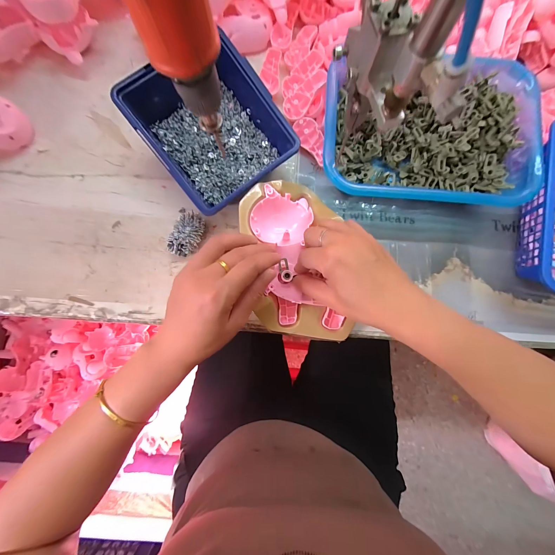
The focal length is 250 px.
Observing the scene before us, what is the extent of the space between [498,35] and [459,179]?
0.623 feet

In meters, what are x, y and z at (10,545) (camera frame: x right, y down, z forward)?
(-0.209, 0.210, 0.192)

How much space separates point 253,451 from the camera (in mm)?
319

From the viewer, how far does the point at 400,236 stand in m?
0.334

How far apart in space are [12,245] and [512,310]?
65.3 centimetres

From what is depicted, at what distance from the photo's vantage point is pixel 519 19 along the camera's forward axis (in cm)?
31.1

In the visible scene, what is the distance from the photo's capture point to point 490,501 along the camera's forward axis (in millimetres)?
944

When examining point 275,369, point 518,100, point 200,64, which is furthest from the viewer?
point 275,369

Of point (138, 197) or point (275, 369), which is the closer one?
point (138, 197)

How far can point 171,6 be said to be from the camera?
8.9cm

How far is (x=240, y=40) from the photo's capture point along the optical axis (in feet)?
1.073

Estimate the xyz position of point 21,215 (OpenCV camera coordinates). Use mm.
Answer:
(-322, -78, 308)

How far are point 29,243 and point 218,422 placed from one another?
1.176ft

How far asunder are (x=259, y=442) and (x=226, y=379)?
119 millimetres

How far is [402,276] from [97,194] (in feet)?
1.228

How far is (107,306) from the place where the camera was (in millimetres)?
310

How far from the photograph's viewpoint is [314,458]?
0.316 m

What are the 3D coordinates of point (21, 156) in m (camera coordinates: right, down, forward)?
(-0.331, -0.157, 0.317)

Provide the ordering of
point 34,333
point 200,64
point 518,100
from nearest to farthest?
point 200,64 < point 518,100 < point 34,333

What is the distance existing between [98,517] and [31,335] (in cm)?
57.2

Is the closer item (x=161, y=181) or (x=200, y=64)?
(x=200, y=64)

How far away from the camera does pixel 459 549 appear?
37.37 inches

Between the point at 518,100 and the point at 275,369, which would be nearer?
the point at 518,100
